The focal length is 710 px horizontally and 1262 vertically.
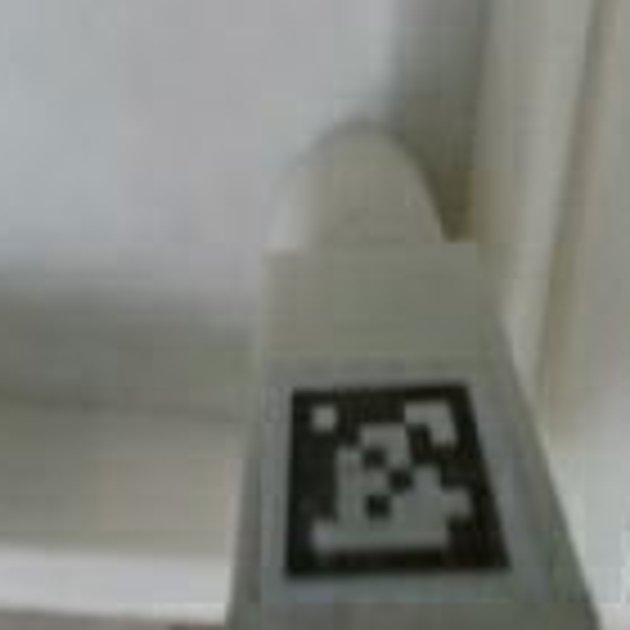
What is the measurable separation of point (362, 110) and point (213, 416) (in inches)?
1.76

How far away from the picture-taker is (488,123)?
0.120 meters

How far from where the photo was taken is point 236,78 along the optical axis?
0.408 feet

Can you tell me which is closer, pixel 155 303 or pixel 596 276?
pixel 596 276

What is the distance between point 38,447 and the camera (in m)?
0.132

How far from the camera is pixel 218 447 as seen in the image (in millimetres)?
135

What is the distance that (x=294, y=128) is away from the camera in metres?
0.127

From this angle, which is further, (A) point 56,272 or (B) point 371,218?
(A) point 56,272

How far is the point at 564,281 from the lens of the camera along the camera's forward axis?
106 millimetres

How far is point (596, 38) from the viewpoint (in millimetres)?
97

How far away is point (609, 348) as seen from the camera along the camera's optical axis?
0.109 metres

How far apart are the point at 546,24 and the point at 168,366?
77 millimetres

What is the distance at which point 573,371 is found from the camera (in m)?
0.110

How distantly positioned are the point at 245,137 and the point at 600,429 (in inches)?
2.61

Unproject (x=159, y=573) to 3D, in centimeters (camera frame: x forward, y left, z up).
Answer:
(12.0, 2.6, -2.4)

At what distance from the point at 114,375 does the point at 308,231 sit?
0.048 meters

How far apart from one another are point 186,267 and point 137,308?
10mm

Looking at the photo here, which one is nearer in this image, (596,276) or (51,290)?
(596,276)

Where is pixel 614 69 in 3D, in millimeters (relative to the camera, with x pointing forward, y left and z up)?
(99, -42, 19)

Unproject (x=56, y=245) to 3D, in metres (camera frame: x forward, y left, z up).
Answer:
(0.130, 0.047, 0.007)

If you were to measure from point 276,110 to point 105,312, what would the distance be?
39mm
